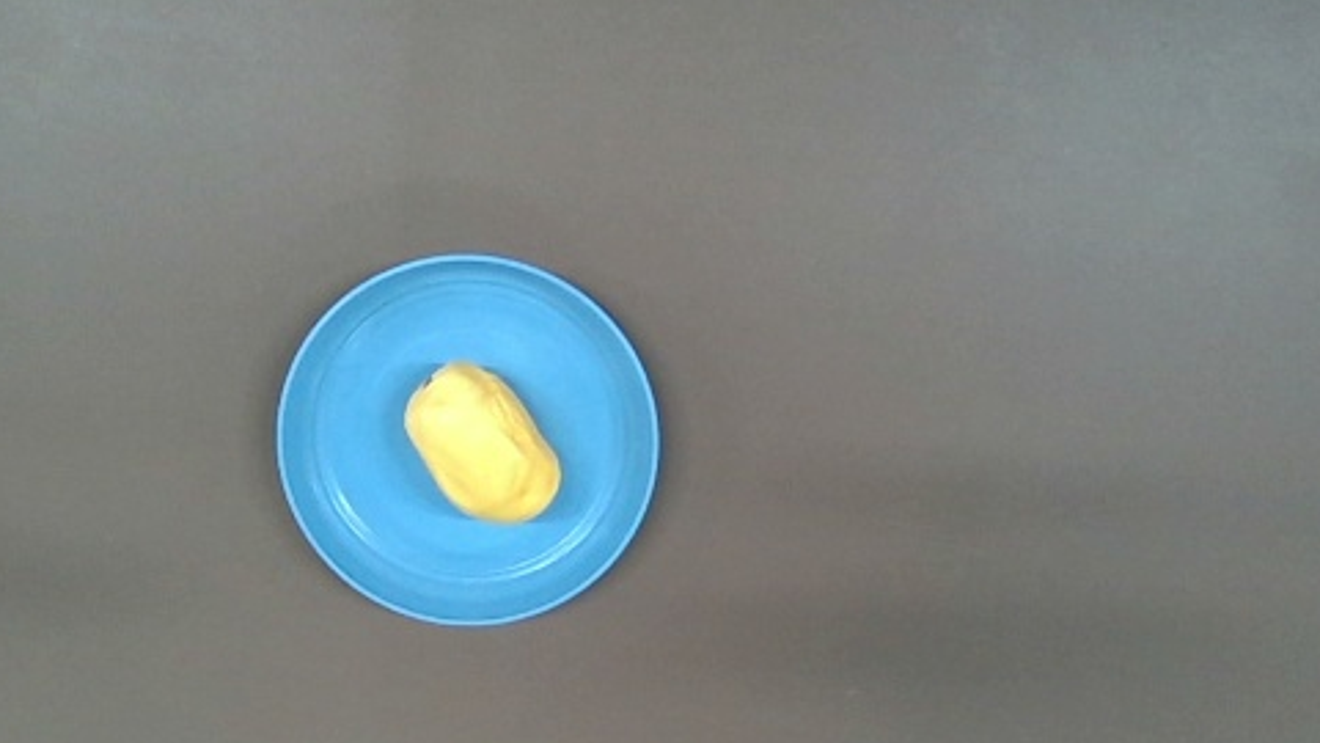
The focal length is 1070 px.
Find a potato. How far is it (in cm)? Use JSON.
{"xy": [482, 441], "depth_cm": 52.7}
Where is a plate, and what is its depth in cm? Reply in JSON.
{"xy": [328, 491], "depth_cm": 57.2}
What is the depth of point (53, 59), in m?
0.529
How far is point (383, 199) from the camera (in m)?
0.549
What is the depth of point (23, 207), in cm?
54.4
